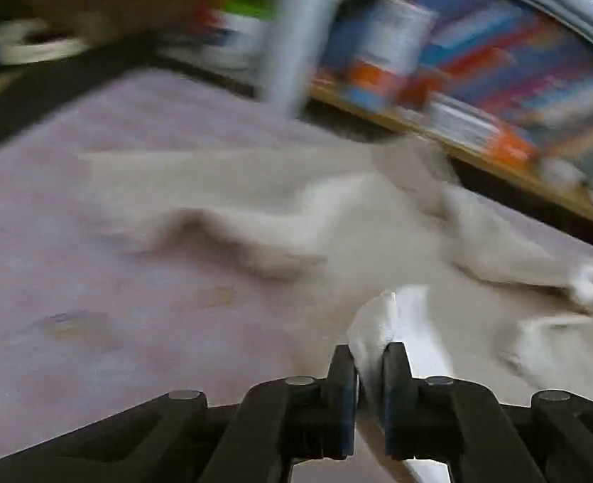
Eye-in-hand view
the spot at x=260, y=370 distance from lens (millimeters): 343
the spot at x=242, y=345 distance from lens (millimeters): 356
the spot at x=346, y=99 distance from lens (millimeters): 643
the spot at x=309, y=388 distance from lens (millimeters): 103
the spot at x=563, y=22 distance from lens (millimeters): 577
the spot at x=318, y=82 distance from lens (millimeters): 657
